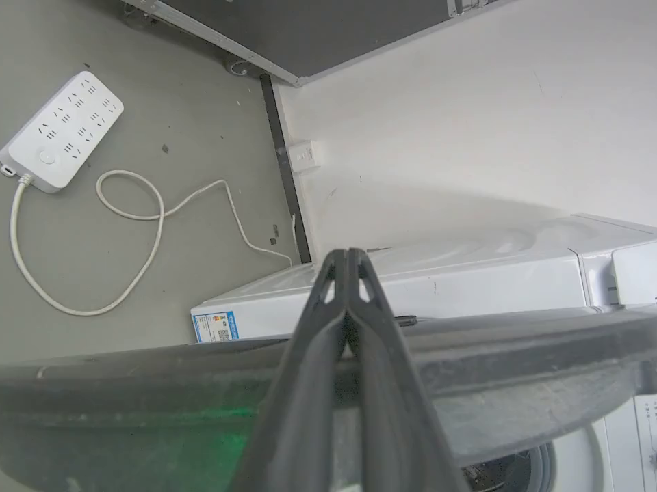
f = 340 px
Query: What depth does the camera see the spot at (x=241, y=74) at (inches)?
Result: about 43.3 inches
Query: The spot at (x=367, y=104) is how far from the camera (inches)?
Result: about 42.7 inches
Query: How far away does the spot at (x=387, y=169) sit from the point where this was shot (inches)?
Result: about 42.3 inches
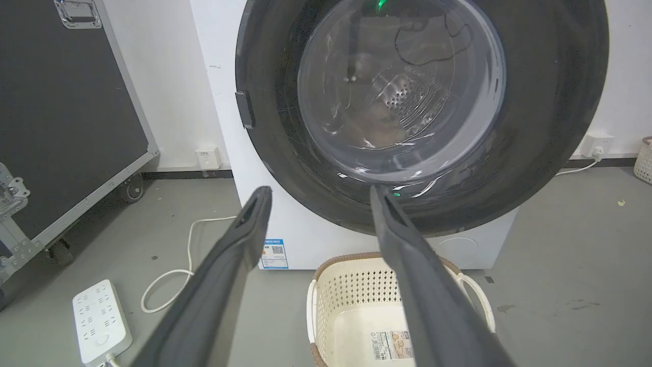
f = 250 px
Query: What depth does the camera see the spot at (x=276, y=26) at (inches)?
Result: about 14.2 inches
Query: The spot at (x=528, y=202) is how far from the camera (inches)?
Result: about 34.5 inches
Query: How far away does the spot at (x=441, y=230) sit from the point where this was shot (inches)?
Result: about 18.0 inches
